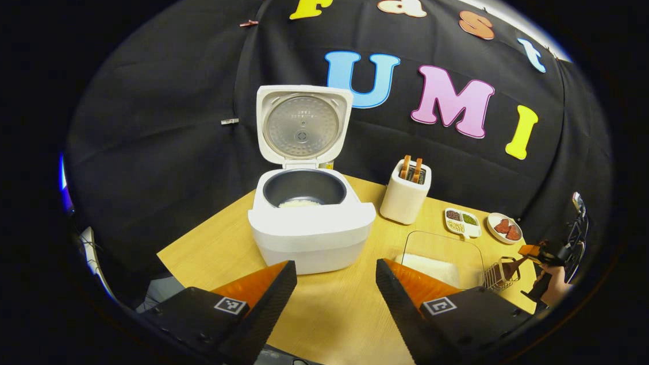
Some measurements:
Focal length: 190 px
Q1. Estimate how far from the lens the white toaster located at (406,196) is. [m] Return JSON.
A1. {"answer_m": 0.492}

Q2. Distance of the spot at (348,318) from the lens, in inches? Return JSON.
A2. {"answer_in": 10.5}

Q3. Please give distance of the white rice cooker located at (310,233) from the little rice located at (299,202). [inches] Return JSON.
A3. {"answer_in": 10.9}

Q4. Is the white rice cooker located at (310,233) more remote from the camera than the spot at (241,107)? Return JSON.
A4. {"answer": false}

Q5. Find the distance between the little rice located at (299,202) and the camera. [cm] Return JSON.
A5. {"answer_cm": 53.3}

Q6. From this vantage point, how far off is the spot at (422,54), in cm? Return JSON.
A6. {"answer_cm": 49.3}

